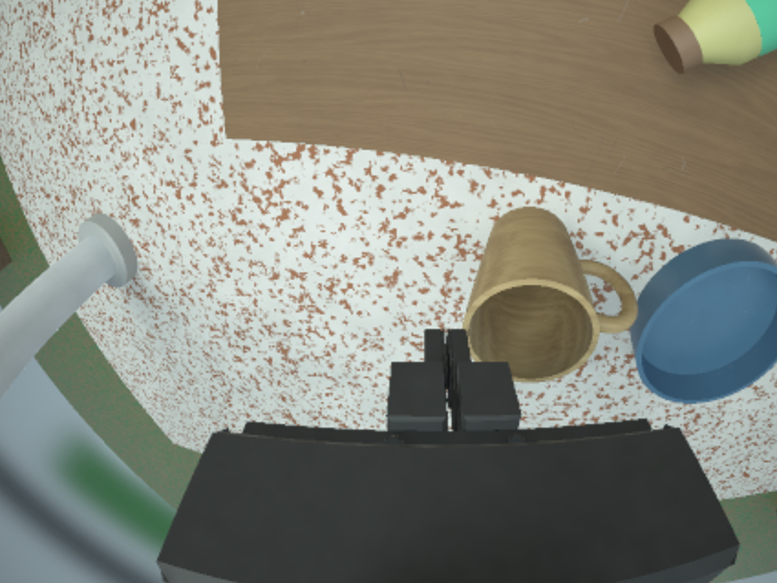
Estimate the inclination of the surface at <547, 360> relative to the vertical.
3°
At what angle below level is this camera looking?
50°
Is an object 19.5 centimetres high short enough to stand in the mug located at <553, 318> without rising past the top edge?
no
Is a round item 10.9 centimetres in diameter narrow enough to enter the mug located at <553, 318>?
no
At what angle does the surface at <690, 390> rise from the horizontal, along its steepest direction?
88°
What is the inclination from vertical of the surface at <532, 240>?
4°
